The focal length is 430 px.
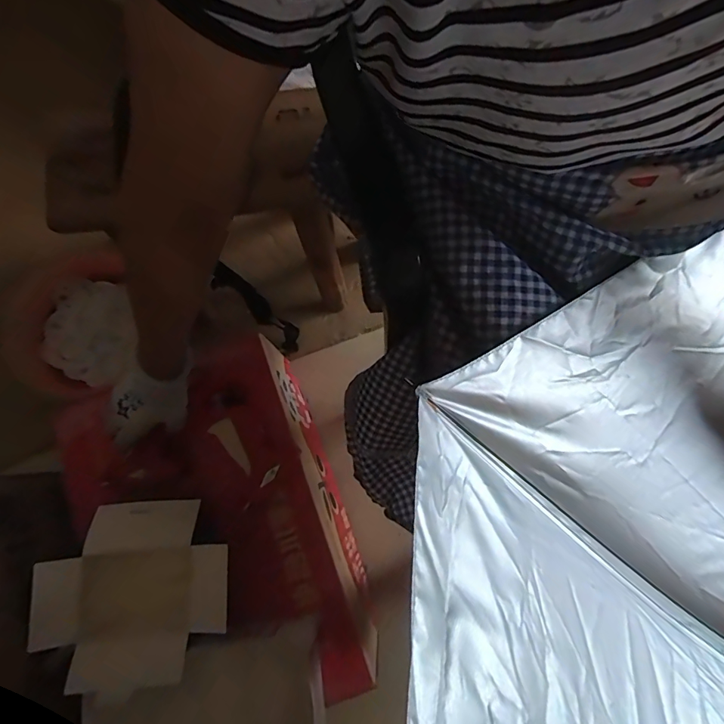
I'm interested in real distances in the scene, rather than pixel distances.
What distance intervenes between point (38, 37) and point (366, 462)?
5.273ft

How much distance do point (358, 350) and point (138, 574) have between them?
469 millimetres

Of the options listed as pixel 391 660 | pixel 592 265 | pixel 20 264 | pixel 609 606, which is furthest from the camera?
pixel 20 264

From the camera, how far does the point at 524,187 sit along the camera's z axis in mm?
288

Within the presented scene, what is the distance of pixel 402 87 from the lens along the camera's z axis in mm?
228

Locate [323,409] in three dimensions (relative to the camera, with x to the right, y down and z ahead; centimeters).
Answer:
(-6.9, 8.4, 77.3)

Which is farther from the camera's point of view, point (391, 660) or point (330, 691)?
point (391, 660)

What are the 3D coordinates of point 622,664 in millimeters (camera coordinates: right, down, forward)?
(126, 146, 210)

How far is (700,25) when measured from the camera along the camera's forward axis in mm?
154

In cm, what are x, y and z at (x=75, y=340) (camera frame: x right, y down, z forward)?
(-47.2, -3.5, 71.6)

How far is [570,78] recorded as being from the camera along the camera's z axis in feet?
0.580

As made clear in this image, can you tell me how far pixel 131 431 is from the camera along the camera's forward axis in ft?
1.685

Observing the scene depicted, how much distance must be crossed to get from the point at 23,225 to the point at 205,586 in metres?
1.675

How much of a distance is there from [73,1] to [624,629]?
1901 millimetres

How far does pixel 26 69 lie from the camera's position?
50.85 inches

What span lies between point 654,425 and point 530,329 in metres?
0.111

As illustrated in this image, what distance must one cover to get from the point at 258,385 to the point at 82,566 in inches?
11.22

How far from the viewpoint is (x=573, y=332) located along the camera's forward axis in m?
0.294

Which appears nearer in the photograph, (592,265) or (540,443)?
(540,443)

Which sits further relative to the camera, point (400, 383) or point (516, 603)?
point (400, 383)

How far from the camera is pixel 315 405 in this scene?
2.539ft

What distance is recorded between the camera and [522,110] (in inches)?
8.04

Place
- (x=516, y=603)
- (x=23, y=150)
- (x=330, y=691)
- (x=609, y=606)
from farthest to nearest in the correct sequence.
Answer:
(x=23, y=150) > (x=330, y=691) > (x=609, y=606) > (x=516, y=603)
